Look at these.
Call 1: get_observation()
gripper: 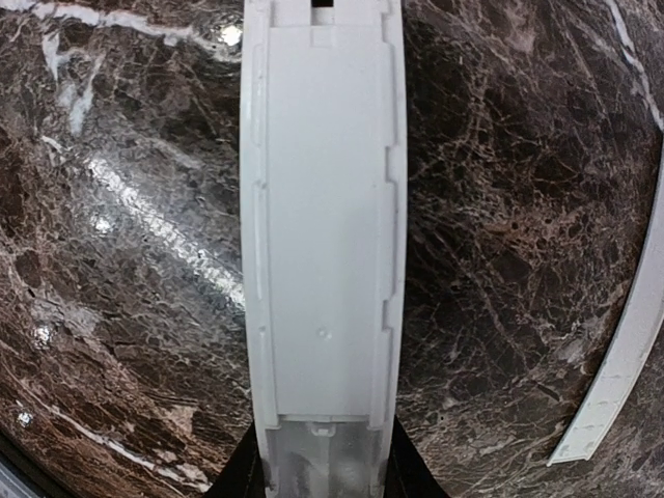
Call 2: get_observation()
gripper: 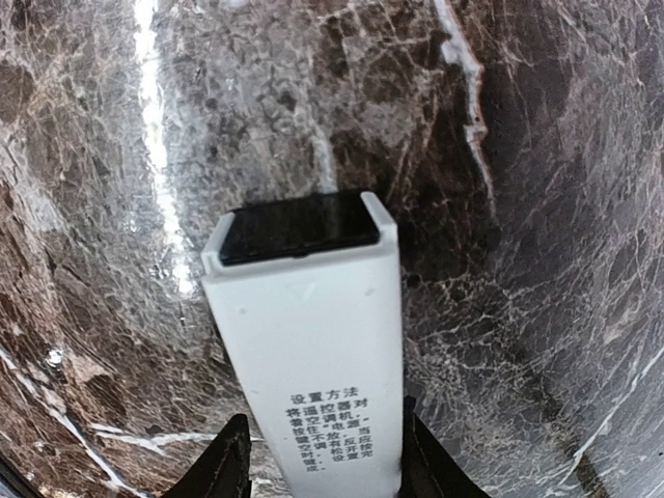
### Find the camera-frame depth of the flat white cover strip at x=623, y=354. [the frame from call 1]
Maybe 105 mm.

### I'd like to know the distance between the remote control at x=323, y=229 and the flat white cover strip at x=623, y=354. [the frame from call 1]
Around 139 mm, point to point.

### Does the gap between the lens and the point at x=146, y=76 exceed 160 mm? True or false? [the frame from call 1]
false

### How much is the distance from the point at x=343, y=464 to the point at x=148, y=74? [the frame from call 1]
Around 118 mm.

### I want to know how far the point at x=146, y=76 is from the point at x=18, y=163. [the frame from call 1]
About 65 mm, straight-line.

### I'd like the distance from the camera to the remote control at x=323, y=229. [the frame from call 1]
The camera is 61 mm from the remote control at x=323, y=229.

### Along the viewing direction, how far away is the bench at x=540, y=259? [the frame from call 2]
Roughly 78 mm from the viewpoint.

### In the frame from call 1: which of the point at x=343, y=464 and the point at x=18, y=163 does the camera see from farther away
The point at x=18, y=163 sits farther back.

